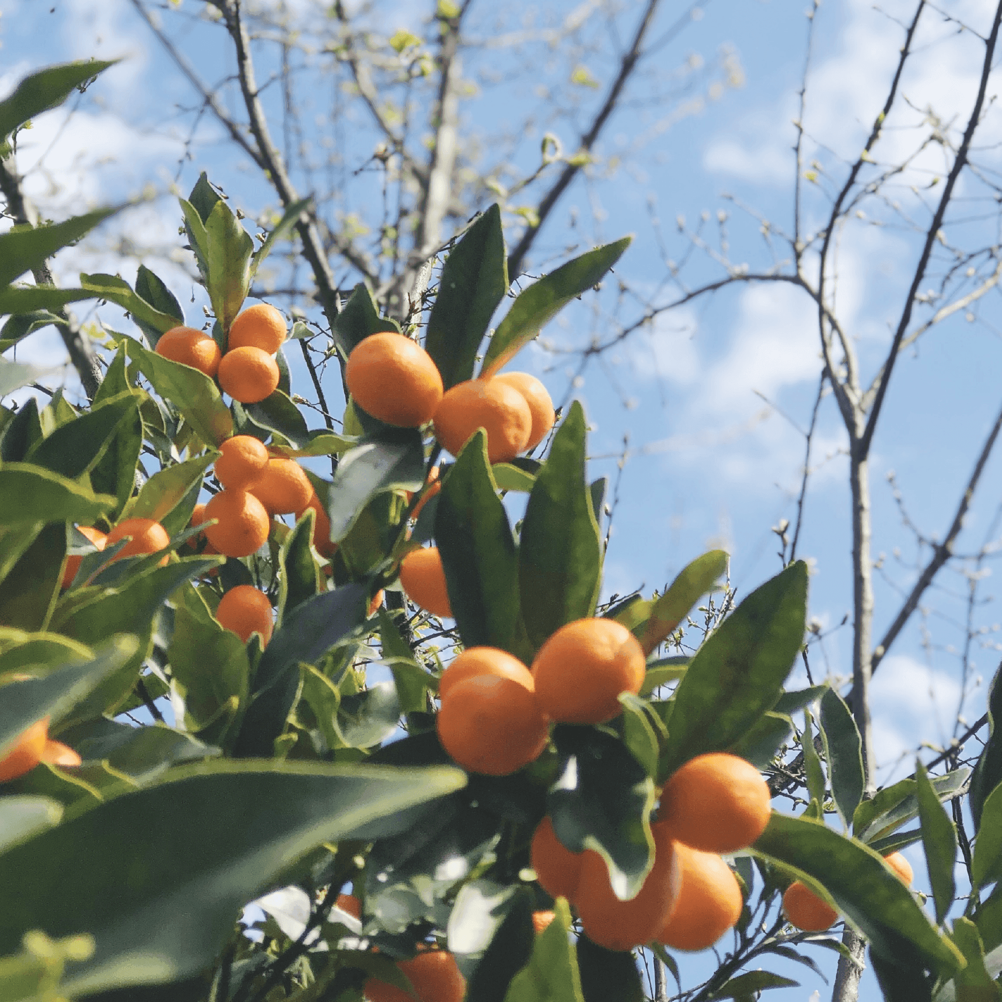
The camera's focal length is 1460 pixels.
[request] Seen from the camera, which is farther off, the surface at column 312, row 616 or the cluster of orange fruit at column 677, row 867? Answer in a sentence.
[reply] The surface at column 312, row 616 is more distant.
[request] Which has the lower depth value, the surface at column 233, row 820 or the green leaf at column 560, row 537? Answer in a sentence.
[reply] The surface at column 233, row 820 is in front.
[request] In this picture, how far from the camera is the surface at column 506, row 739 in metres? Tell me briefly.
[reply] 0.374m from the camera.
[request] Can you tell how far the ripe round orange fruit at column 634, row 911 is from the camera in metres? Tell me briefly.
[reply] 0.364m, roughly.
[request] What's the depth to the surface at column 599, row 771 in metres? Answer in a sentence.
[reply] The camera is 0.380m from the surface at column 599, row 771.
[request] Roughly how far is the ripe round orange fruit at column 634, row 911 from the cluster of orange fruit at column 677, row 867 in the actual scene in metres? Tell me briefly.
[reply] roughly 0.021m
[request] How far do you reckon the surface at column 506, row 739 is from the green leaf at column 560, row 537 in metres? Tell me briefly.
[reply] Close to 0.059m.
